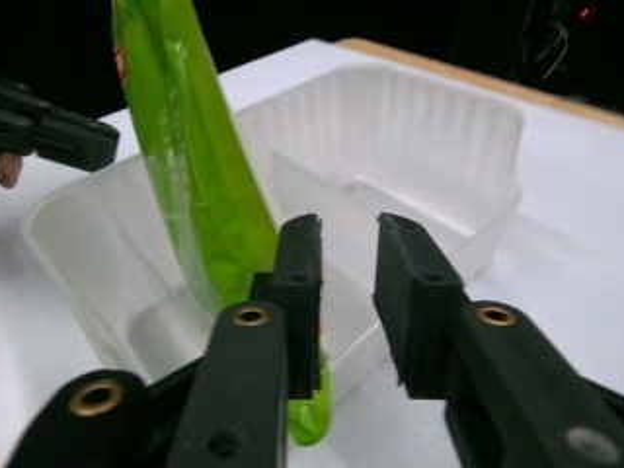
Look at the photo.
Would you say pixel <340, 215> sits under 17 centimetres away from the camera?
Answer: No
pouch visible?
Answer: Yes
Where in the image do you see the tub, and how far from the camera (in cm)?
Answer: <484, 125>, 24.5 centimetres
